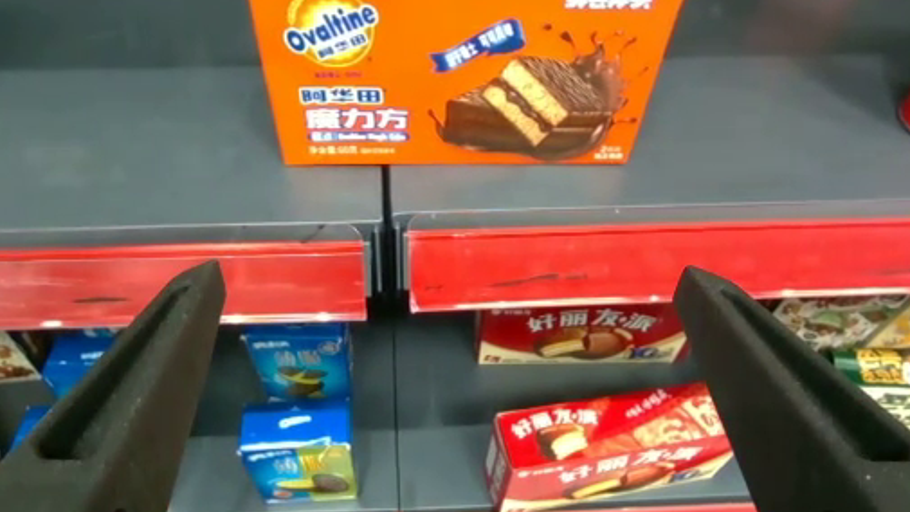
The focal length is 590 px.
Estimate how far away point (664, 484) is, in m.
0.598
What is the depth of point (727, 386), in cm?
10.6
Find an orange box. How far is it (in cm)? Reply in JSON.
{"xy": [433, 69], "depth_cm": 26.5}
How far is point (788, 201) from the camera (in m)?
0.290
